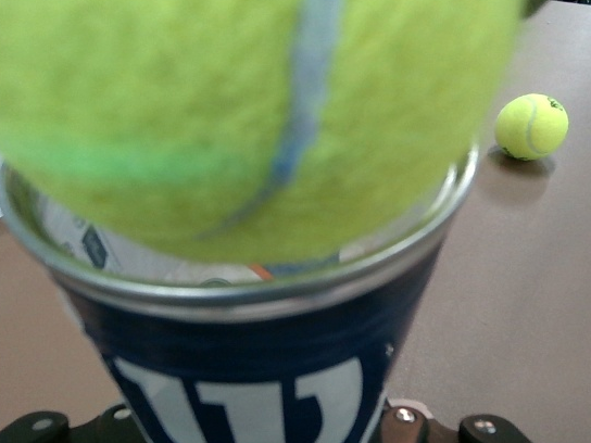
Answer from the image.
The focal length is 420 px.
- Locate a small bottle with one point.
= Not visible.
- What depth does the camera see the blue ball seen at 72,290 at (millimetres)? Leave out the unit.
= Not in view.
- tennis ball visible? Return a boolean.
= True
